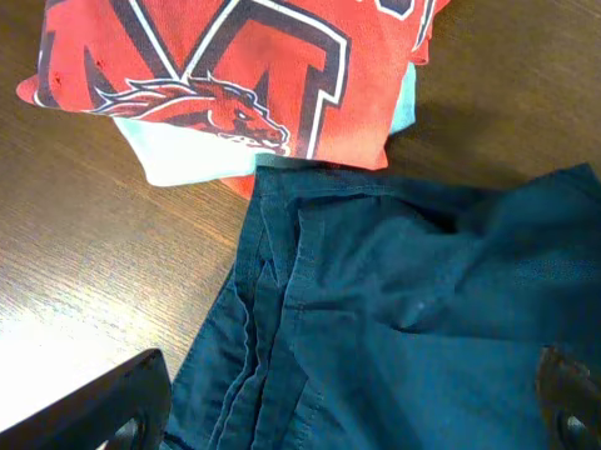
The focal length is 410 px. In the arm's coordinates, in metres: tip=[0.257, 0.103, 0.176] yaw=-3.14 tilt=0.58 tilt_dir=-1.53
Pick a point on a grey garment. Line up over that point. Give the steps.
Grey garment: pixel (179, 163)
Spot straight below the gripper: (360, 312)
Offset right in the picture ≈ -0.105 m
Offset up in the picture ≈ 0.085 m
Picture right, in the arm's axes = (cos(yaw), sin(yaw)) = (cos(-3.14), sin(-3.14)) = (-1.000, -0.002)
Picture up, in the arm's axes = (-sin(yaw), cos(yaw)) = (0.002, -1.000)
Move = offset right × picture right + offset up × picture up = -0.105 × (-1.000, -0.002) + 0.085 × (0.002, -1.000) = (0.105, -0.085) m
Target = tip + move = (0.257, 0.103) + (0.105, -0.085) = (0.362, 0.018) m
Length of the move = √(0.105² + (-0.085)²) = 0.135 m
Lined up before the move (within 0.02 m)? 0.135 ≥ 0.02, so no
